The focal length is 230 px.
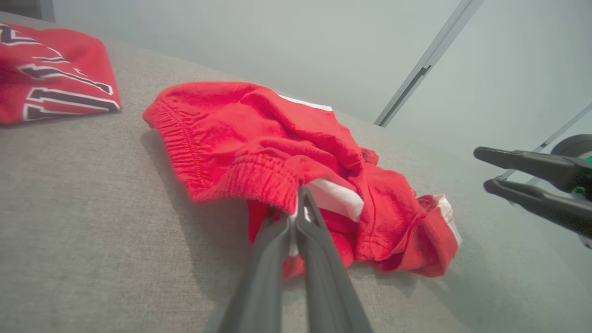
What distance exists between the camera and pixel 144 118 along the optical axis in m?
0.162

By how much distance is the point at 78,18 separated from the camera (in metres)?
0.489

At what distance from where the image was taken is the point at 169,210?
146mm

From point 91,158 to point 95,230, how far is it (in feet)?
0.177

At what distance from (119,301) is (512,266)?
0.428m

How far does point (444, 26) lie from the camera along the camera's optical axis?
63.3 centimetres

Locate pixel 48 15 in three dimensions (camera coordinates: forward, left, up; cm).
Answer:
(47.5, 54.9, 32.4)

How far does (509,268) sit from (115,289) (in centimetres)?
41.9

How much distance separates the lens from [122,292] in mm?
109

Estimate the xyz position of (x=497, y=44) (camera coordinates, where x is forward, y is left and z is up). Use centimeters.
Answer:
(67.9, -63.6, 36.0)

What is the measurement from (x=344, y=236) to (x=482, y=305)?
0.568 feet

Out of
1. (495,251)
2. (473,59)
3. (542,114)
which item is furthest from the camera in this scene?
(542,114)

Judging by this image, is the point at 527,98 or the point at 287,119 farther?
the point at 527,98

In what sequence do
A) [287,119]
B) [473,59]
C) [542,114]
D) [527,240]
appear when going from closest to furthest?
[287,119] < [527,240] < [473,59] < [542,114]

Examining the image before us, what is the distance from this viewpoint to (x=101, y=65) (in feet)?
0.707

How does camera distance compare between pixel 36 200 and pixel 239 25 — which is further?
pixel 239 25

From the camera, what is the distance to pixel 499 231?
354 mm

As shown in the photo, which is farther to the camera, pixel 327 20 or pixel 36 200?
pixel 327 20

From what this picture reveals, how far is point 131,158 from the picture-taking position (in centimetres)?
16.1

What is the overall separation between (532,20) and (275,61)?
778mm

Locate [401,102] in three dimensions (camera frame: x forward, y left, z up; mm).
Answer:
(780, -371, 194)

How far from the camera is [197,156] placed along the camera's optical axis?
152 mm
